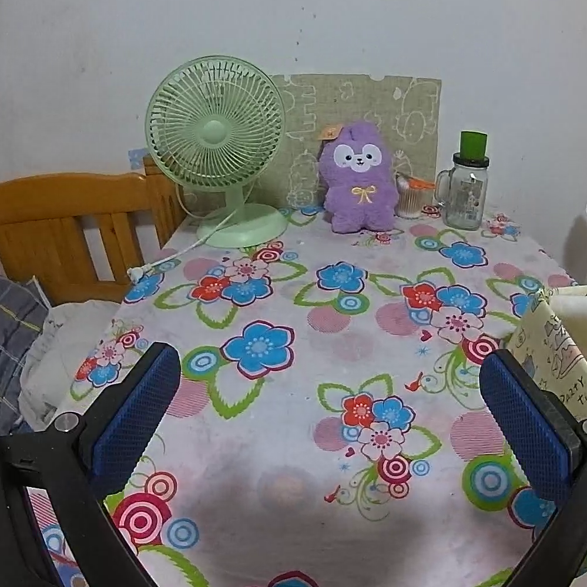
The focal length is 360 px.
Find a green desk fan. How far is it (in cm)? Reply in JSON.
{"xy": [214, 122], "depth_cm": 48.4}
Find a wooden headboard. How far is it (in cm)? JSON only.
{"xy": [31, 222], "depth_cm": 72.1}
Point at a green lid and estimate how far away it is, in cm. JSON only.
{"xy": [472, 140], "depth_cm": 61.9}
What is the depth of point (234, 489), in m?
0.24
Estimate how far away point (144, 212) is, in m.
0.77
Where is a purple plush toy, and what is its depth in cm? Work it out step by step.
Position in the image: (354, 167)
Opposite edges: (326, 183), (391, 173)
Span in the image = √((391 − 326)² + (183 − 173)²) = 66 px
Physical span ≈ 12.6 cm
Depth = focal length × physical span ÷ span in the image = 360 × 12.6 ÷ 66 = 68.7 cm
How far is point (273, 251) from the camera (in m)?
0.61
